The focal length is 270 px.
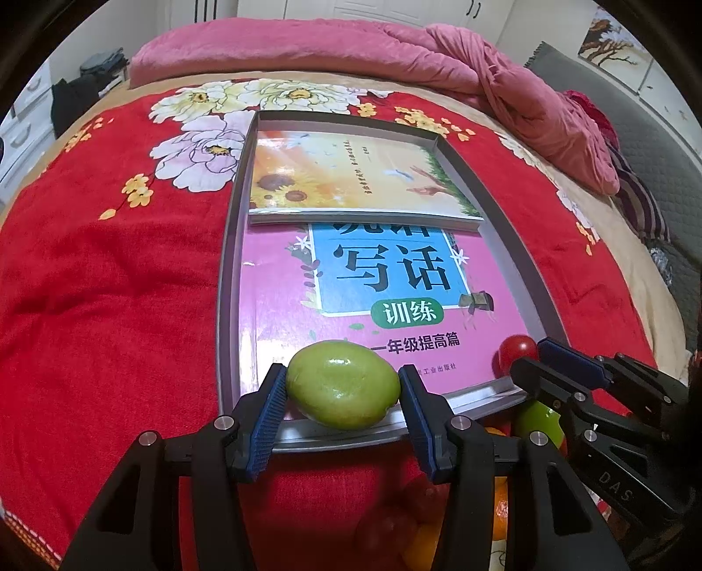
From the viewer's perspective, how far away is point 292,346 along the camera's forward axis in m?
0.14

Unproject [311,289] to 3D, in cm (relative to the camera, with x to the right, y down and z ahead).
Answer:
(-2.1, -0.7, 16.5)

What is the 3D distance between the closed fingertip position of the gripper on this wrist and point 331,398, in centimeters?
3.3

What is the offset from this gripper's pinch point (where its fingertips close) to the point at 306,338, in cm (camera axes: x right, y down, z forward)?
(-2.2, -1.4, 1.8)

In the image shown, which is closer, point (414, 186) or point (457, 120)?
point (414, 186)

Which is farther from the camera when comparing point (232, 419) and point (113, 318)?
point (113, 318)

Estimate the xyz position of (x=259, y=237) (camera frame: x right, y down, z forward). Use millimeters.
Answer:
(-59, -43, 177)

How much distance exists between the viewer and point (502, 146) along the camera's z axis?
0.36 metres

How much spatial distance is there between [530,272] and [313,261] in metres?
0.18

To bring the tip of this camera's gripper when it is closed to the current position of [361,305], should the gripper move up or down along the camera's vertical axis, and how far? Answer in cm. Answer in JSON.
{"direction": "up", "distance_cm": 3.2}

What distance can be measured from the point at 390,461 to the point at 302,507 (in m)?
0.05

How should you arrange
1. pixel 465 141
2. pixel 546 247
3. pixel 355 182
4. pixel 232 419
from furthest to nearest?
pixel 465 141
pixel 546 247
pixel 355 182
pixel 232 419

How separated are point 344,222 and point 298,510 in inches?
7.44

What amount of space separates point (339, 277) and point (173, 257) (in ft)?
0.37

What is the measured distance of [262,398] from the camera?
0.300 feet

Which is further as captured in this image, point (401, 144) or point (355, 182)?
point (401, 144)

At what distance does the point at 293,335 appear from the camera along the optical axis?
0.485 feet

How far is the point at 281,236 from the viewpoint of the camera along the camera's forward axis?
7.12 inches

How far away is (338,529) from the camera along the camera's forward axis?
10.1cm

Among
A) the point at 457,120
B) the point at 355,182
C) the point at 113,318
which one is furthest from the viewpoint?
the point at 457,120

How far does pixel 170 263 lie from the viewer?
152mm

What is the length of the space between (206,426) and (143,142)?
0.31 meters

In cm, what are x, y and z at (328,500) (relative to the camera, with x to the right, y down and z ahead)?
(-0.8, 10.0, 10.8)

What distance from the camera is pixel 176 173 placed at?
0.612ft

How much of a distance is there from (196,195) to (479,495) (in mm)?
240

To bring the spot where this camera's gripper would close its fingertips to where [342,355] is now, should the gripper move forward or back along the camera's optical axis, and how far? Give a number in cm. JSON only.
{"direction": "back", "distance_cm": 2.3}

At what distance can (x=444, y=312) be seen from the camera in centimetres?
17.6
